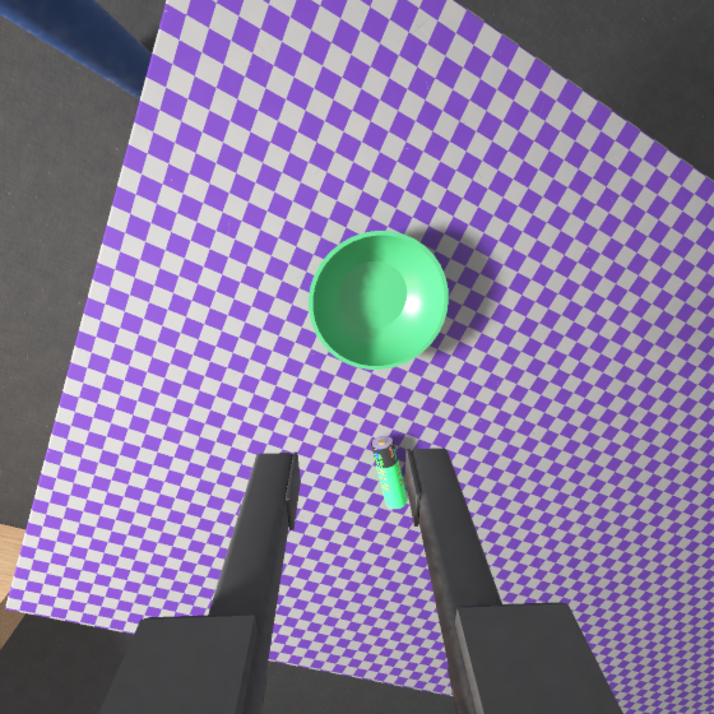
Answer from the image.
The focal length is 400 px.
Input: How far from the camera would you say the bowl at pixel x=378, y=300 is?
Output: 32.1 centimetres
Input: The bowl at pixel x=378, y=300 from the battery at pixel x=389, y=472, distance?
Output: 15.7 centimetres
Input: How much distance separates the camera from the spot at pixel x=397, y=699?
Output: 165.6 centimetres
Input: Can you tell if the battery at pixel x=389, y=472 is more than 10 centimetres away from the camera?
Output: Yes
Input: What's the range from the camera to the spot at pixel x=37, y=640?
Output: 133.7 centimetres
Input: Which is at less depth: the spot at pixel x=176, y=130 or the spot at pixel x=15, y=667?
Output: The spot at pixel x=176, y=130
